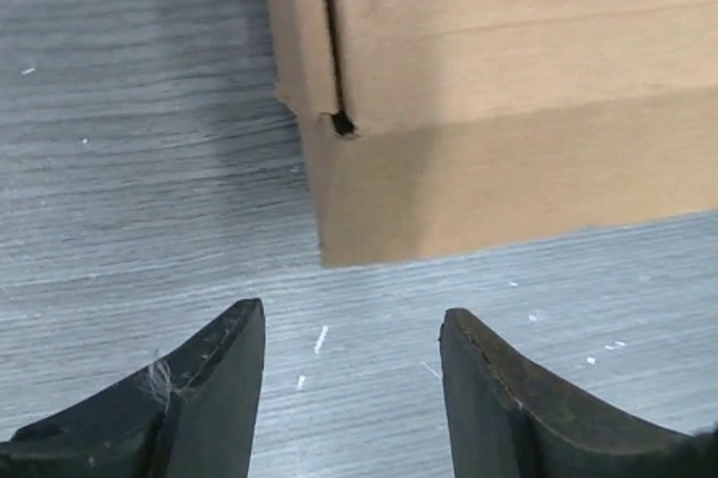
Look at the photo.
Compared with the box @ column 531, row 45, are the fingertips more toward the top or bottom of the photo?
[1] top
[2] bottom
[2] bottom
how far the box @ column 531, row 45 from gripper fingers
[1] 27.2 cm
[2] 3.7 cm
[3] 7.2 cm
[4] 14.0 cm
[3] 7.2 cm
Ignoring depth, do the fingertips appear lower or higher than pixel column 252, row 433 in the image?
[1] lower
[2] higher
[2] higher
